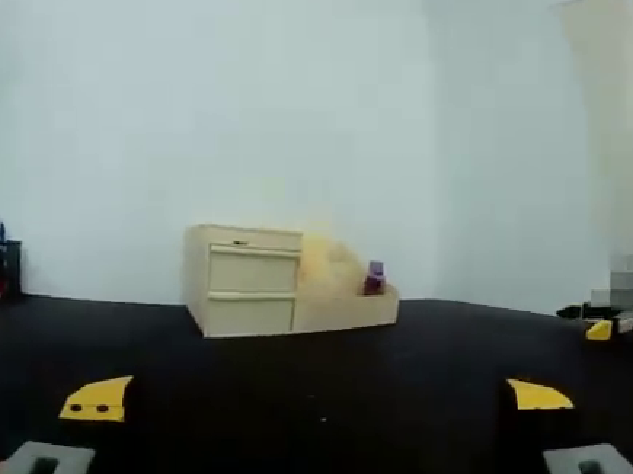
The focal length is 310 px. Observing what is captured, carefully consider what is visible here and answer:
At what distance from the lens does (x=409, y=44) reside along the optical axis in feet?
2.88

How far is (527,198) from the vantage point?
67.8cm

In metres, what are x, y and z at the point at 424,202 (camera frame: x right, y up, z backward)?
(0.327, 0.105, -0.895)

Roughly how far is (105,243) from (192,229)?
17.7cm

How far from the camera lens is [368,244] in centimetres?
78.0

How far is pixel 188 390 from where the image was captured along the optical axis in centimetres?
21.6

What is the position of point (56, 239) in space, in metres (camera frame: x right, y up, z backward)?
(-0.473, 0.001, -0.412)

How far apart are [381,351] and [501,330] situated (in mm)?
277

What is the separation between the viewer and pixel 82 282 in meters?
0.44

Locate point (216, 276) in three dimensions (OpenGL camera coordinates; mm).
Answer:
(-129, -51, -378)

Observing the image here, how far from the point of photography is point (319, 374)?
11.39 inches

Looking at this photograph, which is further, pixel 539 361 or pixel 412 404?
pixel 539 361

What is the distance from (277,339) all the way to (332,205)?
393 mm

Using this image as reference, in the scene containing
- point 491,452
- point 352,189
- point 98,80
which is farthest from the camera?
point 352,189

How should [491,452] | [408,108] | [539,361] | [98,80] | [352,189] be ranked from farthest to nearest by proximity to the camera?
[408,108], [352,189], [98,80], [539,361], [491,452]

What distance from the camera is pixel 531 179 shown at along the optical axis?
0.67m

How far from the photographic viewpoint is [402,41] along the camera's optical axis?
859mm

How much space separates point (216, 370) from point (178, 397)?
0.234ft

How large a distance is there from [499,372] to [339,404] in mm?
198

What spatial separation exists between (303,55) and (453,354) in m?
0.71

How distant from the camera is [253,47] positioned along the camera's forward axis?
0.60 meters

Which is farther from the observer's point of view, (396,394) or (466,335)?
(466,335)

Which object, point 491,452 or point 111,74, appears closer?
point 491,452
